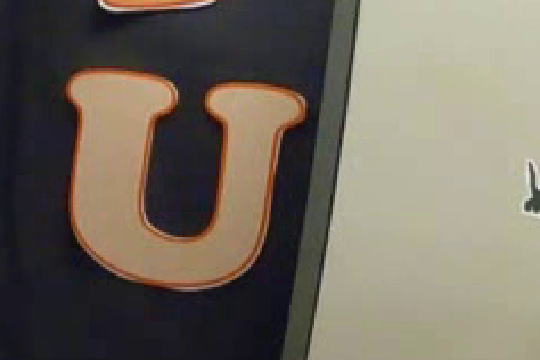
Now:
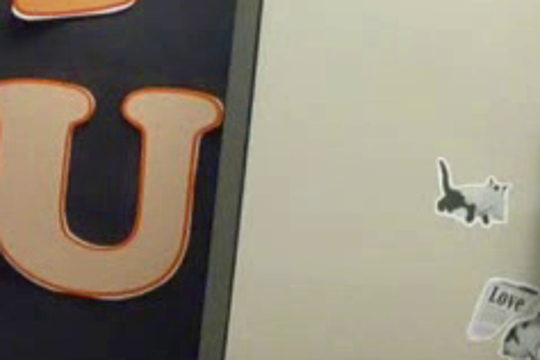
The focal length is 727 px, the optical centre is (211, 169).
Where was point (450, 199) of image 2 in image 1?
[536, 200]
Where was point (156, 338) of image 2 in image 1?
[236, 329]
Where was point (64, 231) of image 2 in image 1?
[143, 221]
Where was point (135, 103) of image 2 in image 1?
[218, 97]
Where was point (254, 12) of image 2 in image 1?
[348, 11]
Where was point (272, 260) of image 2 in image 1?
[362, 254]
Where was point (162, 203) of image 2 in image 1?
[242, 197]
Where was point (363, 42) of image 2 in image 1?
[459, 42]
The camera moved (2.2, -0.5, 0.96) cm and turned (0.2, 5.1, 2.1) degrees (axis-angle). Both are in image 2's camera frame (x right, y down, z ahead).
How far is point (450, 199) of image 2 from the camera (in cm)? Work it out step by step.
Match in image 1: (536, 200)
Lens distortion: too large to triangulate
Depth by eye ≈ 48.1 cm
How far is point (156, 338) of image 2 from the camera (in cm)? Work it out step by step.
Match in image 1: (236, 329)
Lens distortion: too large to triangulate
Depth by eye ≈ 99.5 cm
